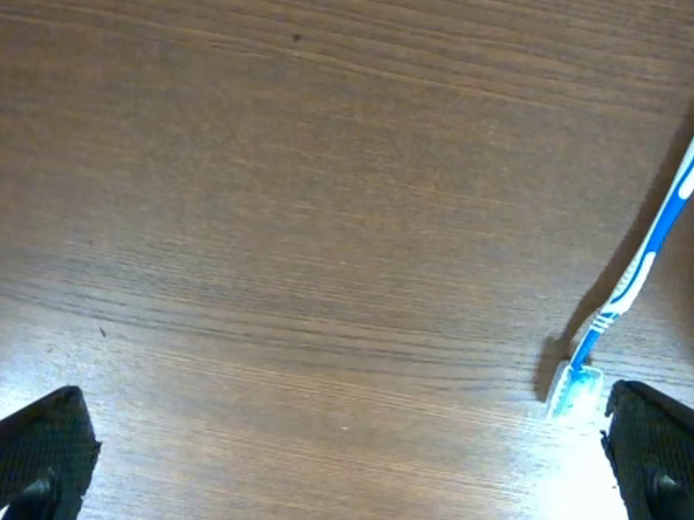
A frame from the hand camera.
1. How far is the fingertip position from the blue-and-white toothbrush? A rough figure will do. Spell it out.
twenty-five centimetres
